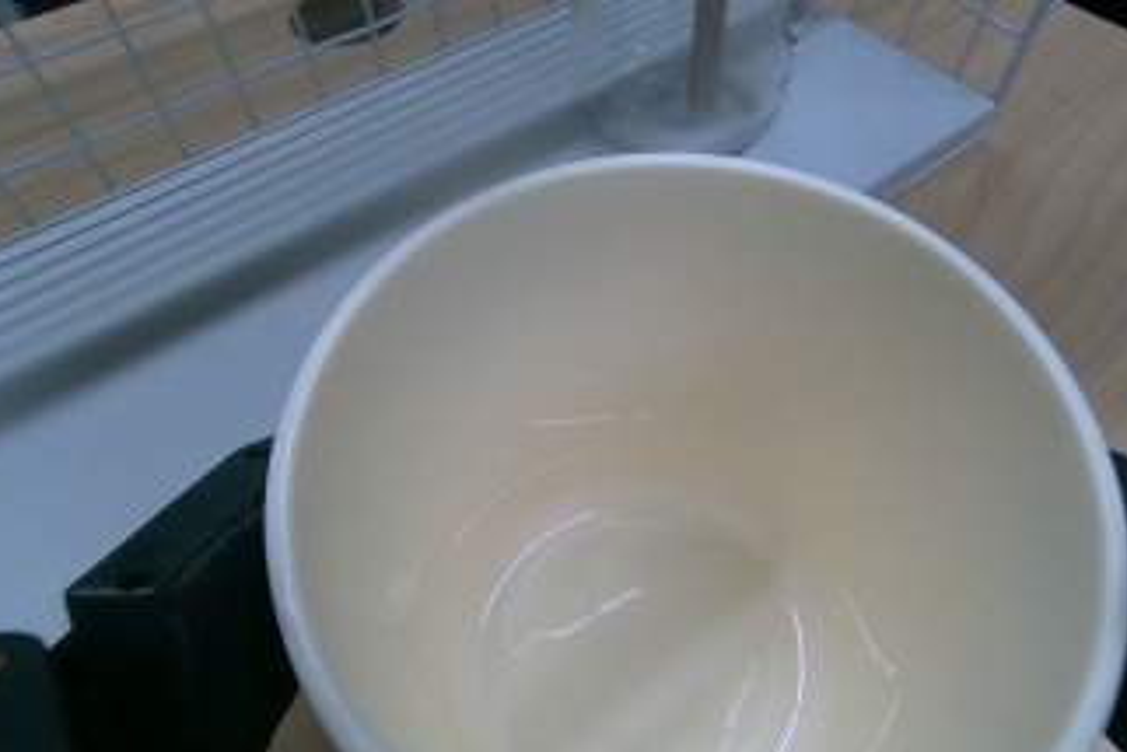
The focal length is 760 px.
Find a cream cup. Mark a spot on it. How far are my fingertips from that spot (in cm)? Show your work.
Where the fingertips would meet: at (653, 470), depth ≈ 11.4 cm
Cream cup: at (698, 508), depth ≈ 13.7 cm
Forward = object depth - fingertip depth = 13.7 - 11.4 = 2.3 cm
Right of the fingertips ≈ 1.0 cm
Down from the fingertips ≈ 0.8 cm
Straight-line distance = sqrt(forward^2 + right^2 + down^2) = sqrt(2.3^2 + 1.0^2 + 0.8^2) = 2.6 cm
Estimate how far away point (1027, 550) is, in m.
0.080
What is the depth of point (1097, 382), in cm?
22.5
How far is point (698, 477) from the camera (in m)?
0.135
